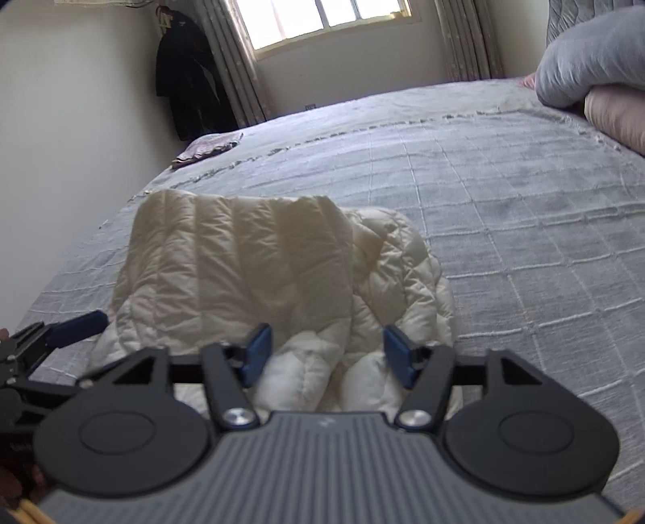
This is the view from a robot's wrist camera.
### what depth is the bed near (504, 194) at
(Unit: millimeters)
350

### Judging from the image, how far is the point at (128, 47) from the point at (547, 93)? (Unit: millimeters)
2551

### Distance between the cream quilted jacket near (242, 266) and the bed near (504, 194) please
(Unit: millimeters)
358

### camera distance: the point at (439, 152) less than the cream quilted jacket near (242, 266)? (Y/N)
N

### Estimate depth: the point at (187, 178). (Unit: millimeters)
912

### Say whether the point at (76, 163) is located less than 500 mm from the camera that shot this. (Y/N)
N

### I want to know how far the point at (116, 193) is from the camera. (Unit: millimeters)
1494

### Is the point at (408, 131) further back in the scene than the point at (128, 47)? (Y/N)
N

